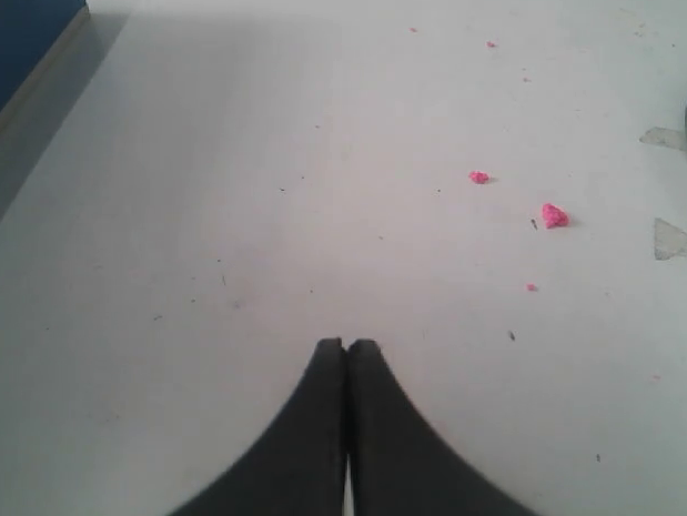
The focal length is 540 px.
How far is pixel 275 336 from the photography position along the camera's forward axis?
0.831ft

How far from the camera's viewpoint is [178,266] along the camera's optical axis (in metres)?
0.278

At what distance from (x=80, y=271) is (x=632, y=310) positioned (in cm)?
27.2

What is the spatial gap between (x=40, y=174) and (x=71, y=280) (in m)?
0.087

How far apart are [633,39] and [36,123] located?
446 mm

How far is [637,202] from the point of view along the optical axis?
0.313 meters

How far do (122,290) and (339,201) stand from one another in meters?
0.122

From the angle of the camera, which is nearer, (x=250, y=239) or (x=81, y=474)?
(x=81, y=474)

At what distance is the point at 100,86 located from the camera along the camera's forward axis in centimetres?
37.6

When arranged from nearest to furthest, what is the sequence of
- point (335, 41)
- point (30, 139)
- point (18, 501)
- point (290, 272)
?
1. point (18, 501)
2. point (290, 272)
3. point (30, 139)
4. point (335, 41)

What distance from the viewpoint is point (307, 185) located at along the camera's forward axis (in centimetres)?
31.6

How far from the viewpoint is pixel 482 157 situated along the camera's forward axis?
0.335 m

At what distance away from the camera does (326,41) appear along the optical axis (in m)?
0.418

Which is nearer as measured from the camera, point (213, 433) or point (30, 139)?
point (213, 433)

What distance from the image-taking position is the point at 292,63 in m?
0.397

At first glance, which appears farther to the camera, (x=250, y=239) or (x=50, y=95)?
(x=50, y=95)

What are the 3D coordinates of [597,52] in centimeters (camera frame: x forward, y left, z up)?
(42.1, -19.6, 15.9)

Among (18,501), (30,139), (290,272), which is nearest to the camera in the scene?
(18,501)

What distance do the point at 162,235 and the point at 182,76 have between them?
0.494ft

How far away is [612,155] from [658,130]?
0.156ft

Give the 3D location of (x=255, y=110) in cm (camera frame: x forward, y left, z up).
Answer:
(36.0, 5.8, 9.8)

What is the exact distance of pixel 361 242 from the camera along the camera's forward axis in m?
0.290

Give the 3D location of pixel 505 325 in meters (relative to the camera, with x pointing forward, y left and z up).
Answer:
(0.260, -0.076, -0.032)
